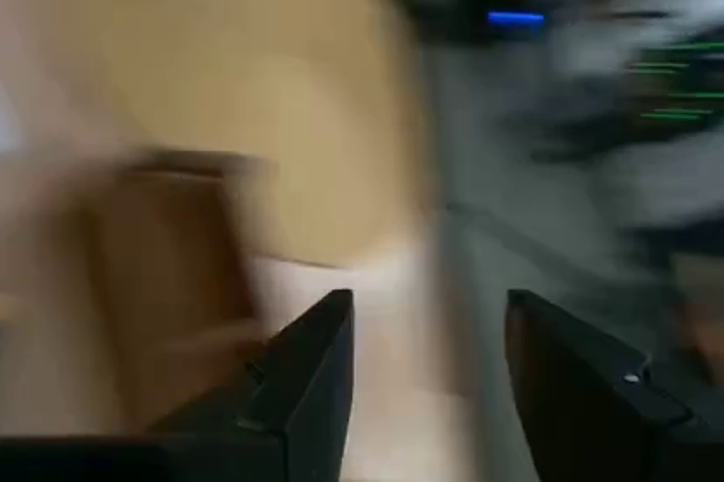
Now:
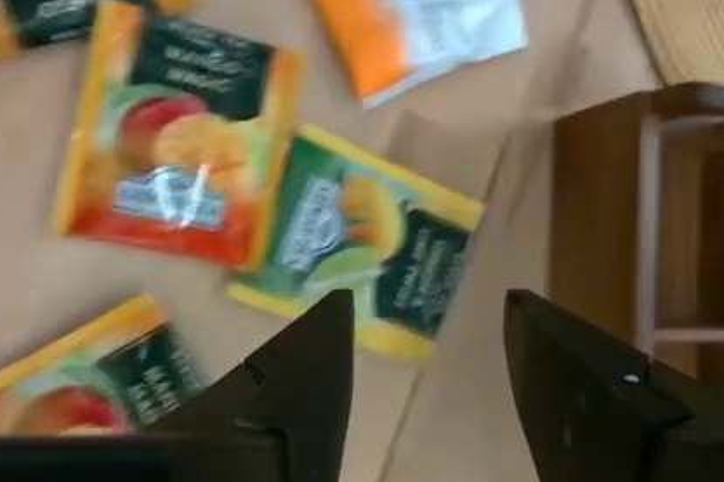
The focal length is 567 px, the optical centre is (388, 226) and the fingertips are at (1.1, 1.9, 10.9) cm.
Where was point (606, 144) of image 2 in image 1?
[110, 219]
